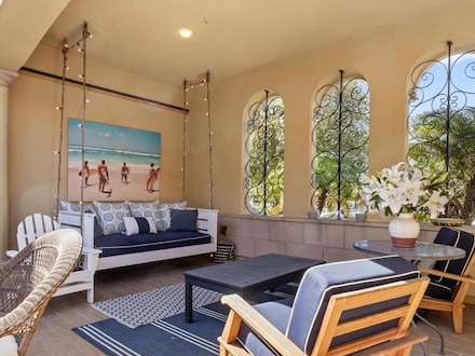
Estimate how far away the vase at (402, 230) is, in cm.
261.1
